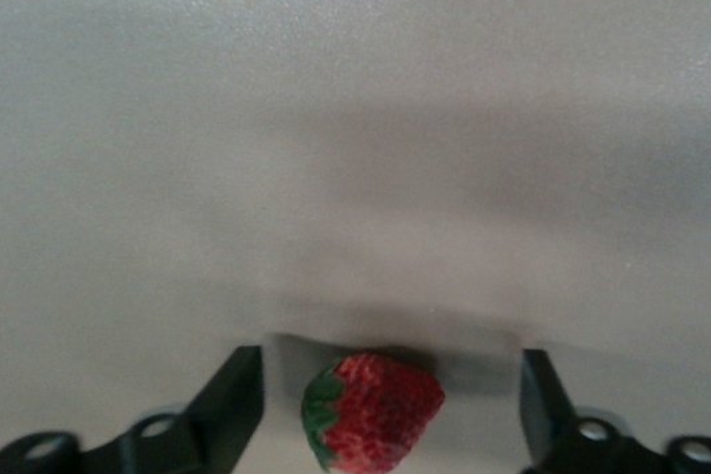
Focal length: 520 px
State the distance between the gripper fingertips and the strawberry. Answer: 2.8 centimetres
